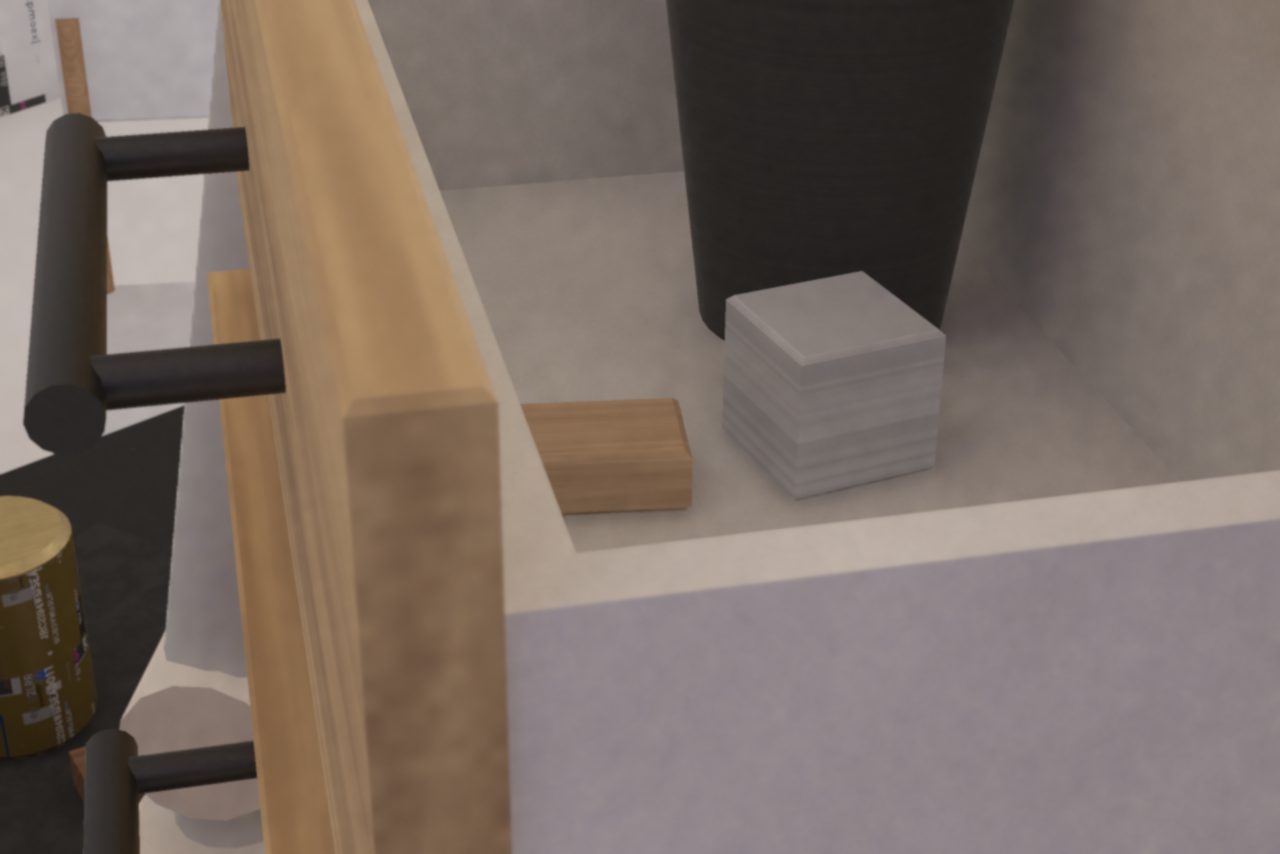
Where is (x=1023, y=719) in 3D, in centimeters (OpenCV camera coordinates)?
(3.6, 2.7, 18.6)

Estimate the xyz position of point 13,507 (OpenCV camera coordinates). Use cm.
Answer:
(-30.3, 3.9, 96.7)

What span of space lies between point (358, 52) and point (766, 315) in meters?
0.152

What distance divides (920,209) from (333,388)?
252mm

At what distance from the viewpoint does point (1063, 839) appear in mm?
195

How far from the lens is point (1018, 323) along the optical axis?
1.414 feet

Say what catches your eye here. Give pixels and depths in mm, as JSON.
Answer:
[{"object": "block", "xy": [614, 454], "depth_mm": 355}]

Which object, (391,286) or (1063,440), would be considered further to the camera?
(1063,440)

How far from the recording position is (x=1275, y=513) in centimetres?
18.2

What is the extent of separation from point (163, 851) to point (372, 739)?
73.6 cm

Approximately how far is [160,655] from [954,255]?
52.0cm

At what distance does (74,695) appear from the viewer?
975mm

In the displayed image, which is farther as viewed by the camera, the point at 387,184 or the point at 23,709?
the point at 23,709

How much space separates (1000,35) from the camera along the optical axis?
1.277ft

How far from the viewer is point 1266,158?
331mm

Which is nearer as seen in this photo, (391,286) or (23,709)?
(391,286)

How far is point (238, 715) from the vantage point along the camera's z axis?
2.675ft

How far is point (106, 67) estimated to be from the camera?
243.7cm
